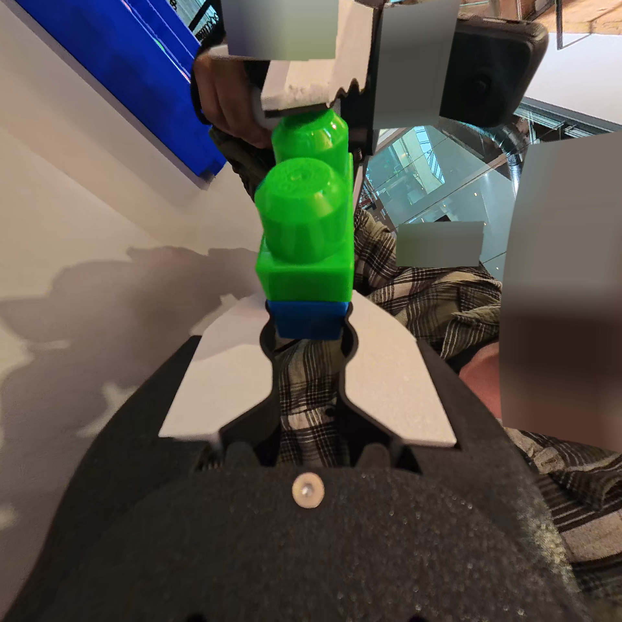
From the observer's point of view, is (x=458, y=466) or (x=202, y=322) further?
(x=202, y=322)

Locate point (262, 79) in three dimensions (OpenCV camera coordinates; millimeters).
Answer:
(-27, -128, 144)

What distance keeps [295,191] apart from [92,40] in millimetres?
492

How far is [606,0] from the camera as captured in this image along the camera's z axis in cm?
227.5

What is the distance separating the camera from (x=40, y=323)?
7.54 inches

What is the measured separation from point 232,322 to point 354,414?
2.21 inches

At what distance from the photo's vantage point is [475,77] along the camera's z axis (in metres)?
0.149

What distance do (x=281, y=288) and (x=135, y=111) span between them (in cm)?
48.2

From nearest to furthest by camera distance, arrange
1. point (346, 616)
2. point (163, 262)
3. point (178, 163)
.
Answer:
point (346, 616)
point (163, 262)
point (178, 163)

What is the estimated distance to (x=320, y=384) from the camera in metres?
0.387

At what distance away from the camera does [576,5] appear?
2.483m

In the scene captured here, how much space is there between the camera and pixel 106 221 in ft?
0.895

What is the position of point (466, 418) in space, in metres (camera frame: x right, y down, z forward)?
(0.040, 0.028, 0.067)

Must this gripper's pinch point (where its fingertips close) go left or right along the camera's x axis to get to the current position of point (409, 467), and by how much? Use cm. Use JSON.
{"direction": "right", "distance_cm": 2.4}

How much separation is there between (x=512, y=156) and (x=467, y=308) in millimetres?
4053

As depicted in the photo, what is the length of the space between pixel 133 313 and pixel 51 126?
0.221 meters

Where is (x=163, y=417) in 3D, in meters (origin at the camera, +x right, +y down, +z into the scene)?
(-0.037, 0.027, 0.065)

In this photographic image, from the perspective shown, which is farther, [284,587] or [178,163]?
[178,163]

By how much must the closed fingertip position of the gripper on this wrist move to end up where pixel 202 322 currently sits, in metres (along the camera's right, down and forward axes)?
(-0.130, 0.023, 0.171)

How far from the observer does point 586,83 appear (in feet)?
6.979

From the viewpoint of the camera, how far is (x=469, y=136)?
3.717 m

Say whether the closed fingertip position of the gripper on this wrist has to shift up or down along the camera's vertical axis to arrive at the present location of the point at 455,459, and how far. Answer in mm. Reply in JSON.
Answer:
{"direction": "down", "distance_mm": 43}

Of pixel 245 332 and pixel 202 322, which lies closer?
pixel 245 332

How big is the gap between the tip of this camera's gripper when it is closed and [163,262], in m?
0.245

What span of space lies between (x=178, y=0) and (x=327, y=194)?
3830mm

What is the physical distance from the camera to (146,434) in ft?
0.202

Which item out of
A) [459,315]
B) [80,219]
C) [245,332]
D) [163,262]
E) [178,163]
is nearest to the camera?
[245,332]
